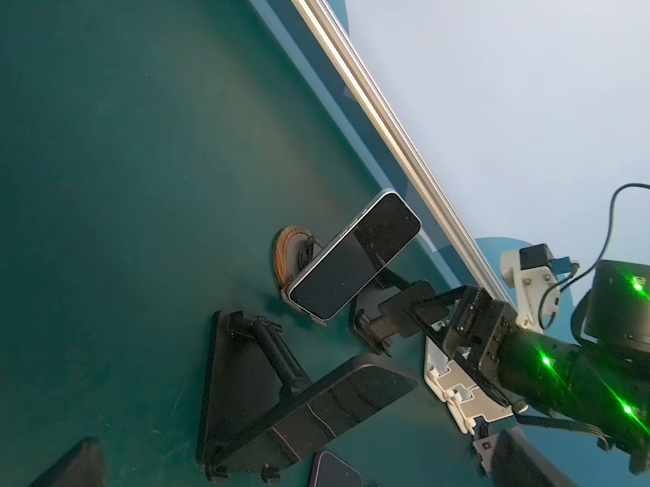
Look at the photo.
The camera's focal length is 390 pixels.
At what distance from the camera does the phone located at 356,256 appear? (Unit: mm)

383 mm

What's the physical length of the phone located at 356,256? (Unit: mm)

145 mm

